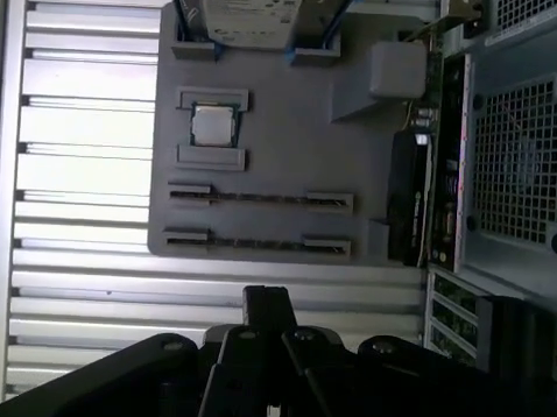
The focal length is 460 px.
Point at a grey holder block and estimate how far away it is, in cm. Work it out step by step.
Location: (389, 77)
Edge pixels: (369, 50), (384, 105)
Span in the image = √((384 − 369)² + (105 − 50)²) = 57 px
Physical span ≈ 3.1 cm
Distance from the camera = focal length × physical span ÷ span in the image = 460 × 3.1 ÷ 57 = 25.0 cm
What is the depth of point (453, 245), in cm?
32.7
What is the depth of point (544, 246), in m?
0.239
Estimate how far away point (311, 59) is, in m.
0.354
